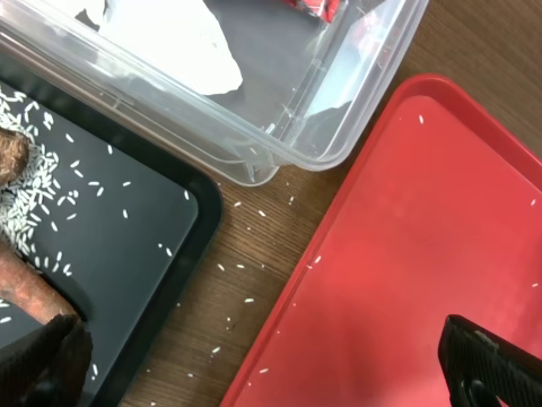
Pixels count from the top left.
Prompt: gripper pushed 30 centimetres where it points... still short of the black tray @ (167,176)?
a) No
b) Yes
Response: a) No

Prompt: Give the horizontal offset in the image from the fingertips to the black tray @ (167,176).
a) right: 6.6 centimetres
b) left: 6.6 centimetres
Response: b) left: 6.6 centimetres

